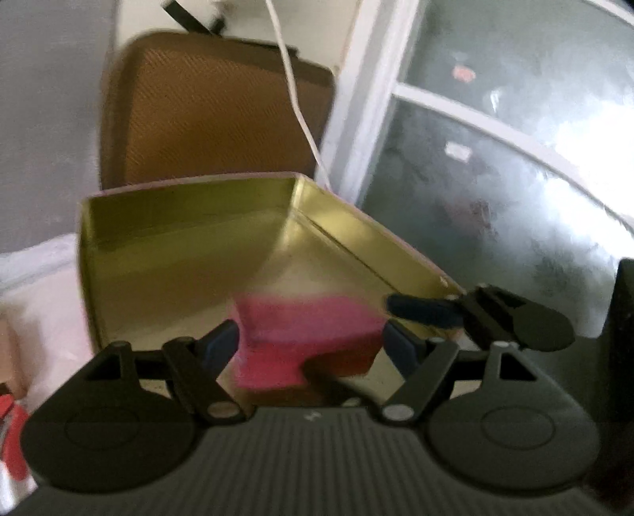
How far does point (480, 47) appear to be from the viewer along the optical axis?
0.934 ft

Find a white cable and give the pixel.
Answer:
(290, 76)

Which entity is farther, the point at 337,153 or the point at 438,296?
the point at 337,153

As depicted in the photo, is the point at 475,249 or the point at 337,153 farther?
the point at 337,153

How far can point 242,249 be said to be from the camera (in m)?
0.35

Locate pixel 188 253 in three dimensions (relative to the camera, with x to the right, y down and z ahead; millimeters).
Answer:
(-137, -2, 312)

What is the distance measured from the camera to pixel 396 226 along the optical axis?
1.555ft

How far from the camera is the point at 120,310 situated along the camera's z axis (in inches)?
8.69

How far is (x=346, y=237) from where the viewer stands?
0.38 meters

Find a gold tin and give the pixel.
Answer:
[166,254]

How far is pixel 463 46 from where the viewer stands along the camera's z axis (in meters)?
0.30

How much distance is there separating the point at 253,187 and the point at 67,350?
297 millimetres

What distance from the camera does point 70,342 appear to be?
0.18m

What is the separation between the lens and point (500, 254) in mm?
352

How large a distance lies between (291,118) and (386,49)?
197 millimetres

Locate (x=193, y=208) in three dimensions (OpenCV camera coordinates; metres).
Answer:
(-0.143, -0.058, 0.340)

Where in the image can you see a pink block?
(309, 337)

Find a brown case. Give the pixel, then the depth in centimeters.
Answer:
[214, 115], 33.3 centimeters

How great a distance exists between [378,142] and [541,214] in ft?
0.91

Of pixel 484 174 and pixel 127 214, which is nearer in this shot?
pixel 127 214

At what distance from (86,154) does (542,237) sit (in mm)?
578
